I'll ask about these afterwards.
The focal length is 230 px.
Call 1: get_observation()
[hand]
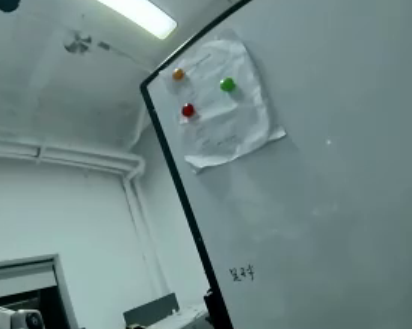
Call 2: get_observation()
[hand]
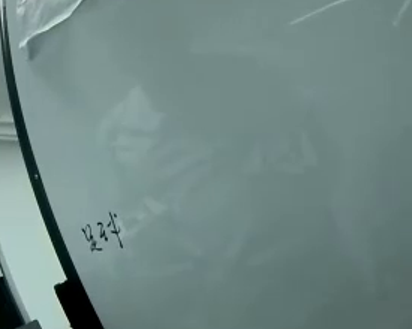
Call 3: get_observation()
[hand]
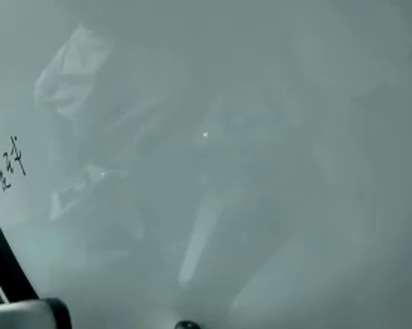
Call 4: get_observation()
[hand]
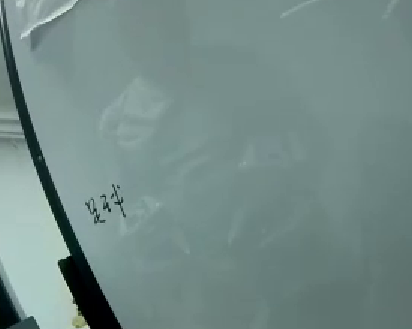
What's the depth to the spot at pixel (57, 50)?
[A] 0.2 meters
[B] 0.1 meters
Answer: [A]
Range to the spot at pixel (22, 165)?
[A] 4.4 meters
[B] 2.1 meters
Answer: [B]
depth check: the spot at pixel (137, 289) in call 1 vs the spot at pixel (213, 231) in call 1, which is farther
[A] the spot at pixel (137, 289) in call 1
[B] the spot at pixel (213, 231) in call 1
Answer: [A]
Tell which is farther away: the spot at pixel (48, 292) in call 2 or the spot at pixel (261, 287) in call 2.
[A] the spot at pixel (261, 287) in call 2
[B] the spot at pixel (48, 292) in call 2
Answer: [B]
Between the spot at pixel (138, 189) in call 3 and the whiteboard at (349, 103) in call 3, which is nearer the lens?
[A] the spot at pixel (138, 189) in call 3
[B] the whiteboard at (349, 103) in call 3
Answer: [B]
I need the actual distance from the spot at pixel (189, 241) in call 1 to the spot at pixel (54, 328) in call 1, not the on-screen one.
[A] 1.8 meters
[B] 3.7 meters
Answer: [A]
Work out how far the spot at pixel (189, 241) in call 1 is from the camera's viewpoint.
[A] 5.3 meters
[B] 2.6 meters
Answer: [B]
